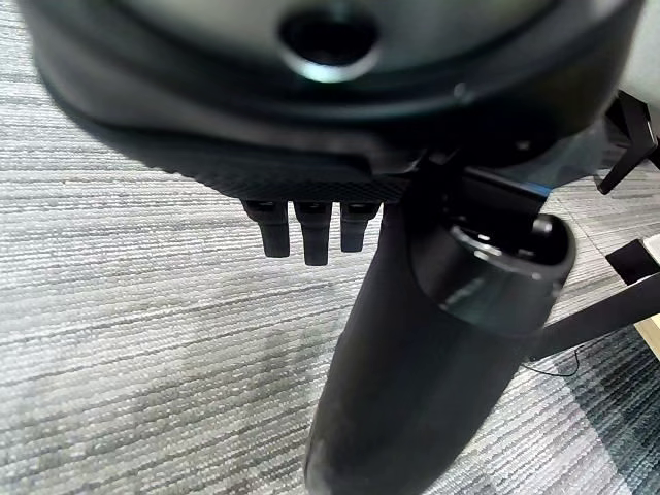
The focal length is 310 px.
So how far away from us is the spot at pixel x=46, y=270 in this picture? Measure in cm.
approx. 19.5cm
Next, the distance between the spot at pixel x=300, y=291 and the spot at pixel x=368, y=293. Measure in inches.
approx. 7.5in
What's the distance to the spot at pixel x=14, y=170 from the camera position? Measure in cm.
approx. 21.6cm
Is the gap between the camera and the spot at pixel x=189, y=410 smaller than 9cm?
no
